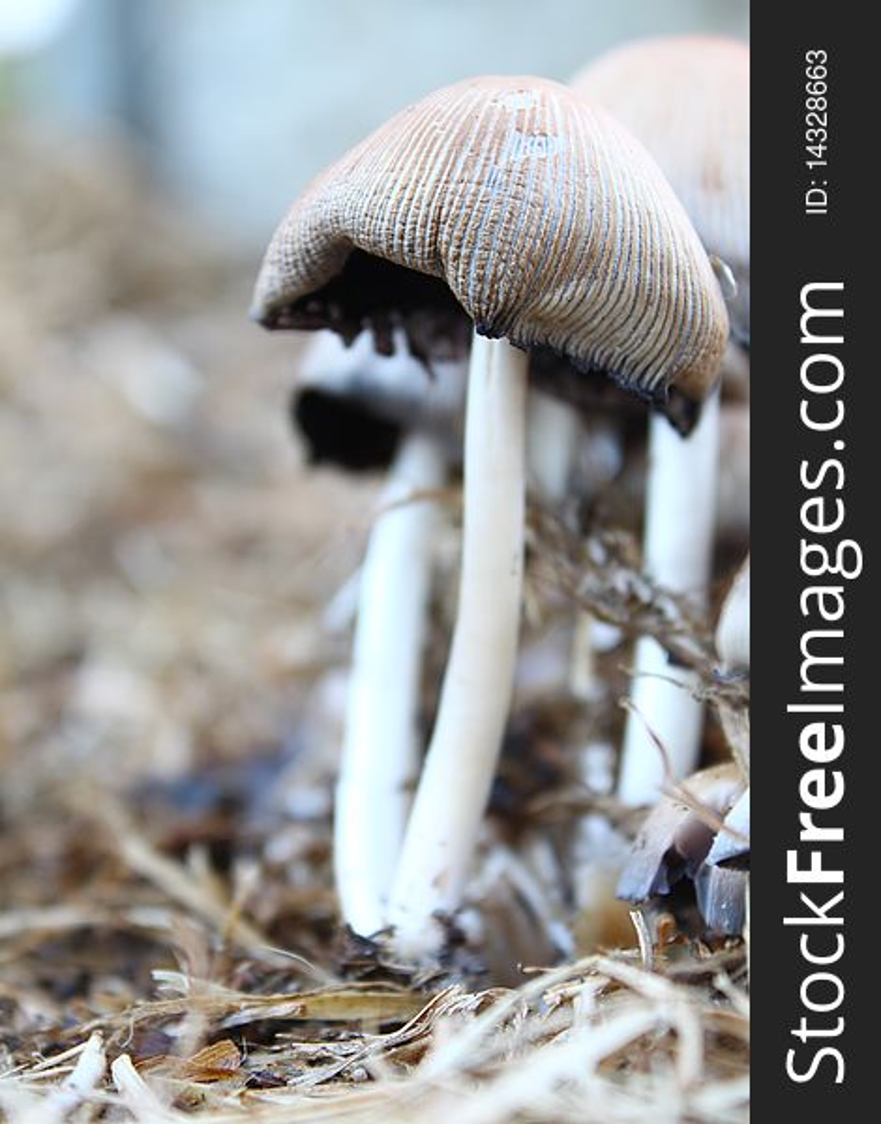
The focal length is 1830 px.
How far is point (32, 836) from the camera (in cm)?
25.4
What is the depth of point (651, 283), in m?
0.163
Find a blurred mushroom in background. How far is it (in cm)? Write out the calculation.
Position in the image: (685, 469)
Edge pixels: (651, 800), (690, 36)
Span in the image = sqrt((690 - 651)**2 + (800 - 36)**2) = 765 px
True span ~ 8.2 cm
Depth = focal length * true span / span in the image = 1830 * 8.2 / 765 = 19.6 cm
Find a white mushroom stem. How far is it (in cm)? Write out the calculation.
Position in the image: (473, 658)
Edge pixels: (428, 956), (512, 349)
Span in the image = sqrt((512 - 428)**2 + (956 - 349)**2) = 613 px
True span ~ 6.3 cm
Depth = focal length * true span / span in the image = 1830 * 6.3 / 613 = 18.8 cm
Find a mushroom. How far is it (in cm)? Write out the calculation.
Position in the image: (523, 280)
Edge pixels: (433, 954), (516, 77)
Span in the image = sqrt((516 - 433)**2 + (954 - 77)**2) = 881 px
True span ~ 8.0 cm
Depth = focal length * true span / span in the image = 1830 * 8.0 / 881 = 16.6 cm
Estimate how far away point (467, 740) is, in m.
0.187
